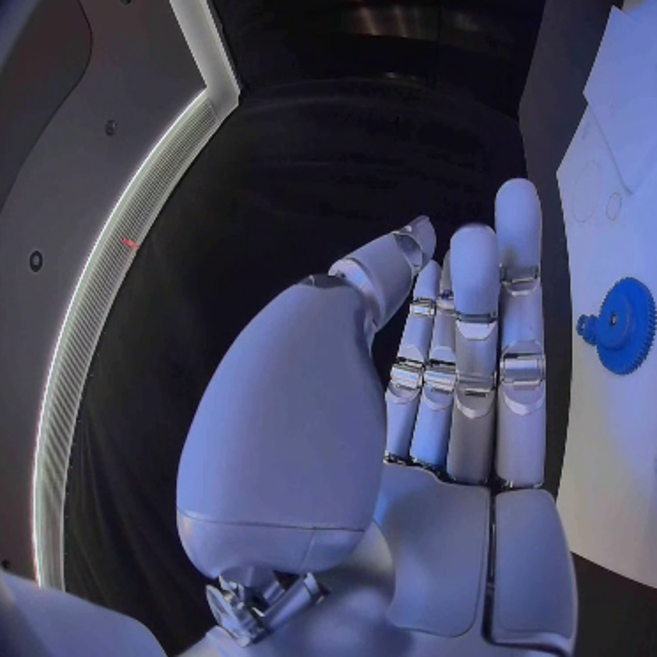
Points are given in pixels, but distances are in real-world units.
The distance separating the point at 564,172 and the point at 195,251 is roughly 42.8 inches.
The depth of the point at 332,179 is 30.2 inches.
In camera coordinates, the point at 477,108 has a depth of 27.6 inches.
